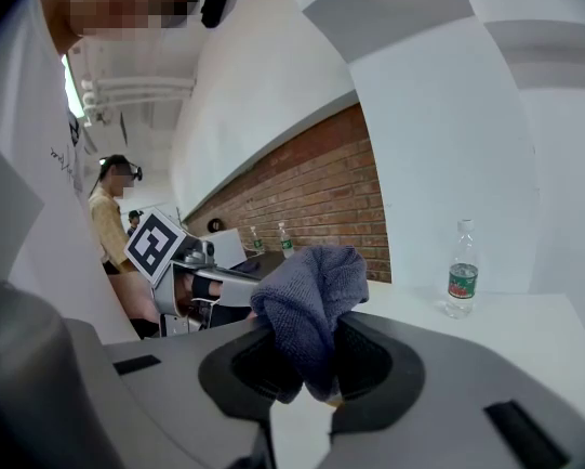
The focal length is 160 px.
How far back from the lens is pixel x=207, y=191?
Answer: 163.6 centimetres
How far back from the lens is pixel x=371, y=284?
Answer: 48.6 centimetres
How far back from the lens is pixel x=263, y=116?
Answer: 72.6 centimetres
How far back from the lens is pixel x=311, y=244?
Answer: 91.5 centimetres
